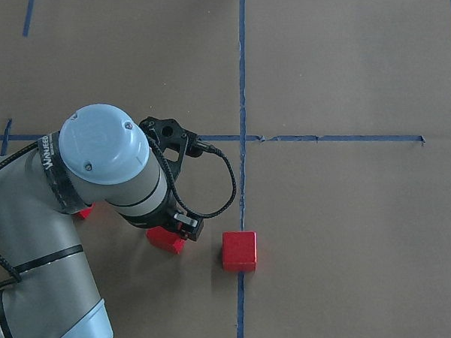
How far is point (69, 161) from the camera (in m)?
0.491
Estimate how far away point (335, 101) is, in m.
0.926
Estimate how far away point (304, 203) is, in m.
0.857
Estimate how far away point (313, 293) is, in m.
0.804
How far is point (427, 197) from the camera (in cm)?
86.1
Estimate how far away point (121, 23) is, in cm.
98.0
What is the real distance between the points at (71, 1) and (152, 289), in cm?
57.9
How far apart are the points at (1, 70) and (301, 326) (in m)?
0.687
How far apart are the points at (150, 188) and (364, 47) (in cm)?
57.0
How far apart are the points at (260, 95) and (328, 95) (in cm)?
12.0
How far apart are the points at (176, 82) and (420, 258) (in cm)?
51.3
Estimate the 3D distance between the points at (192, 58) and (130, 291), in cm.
43.2
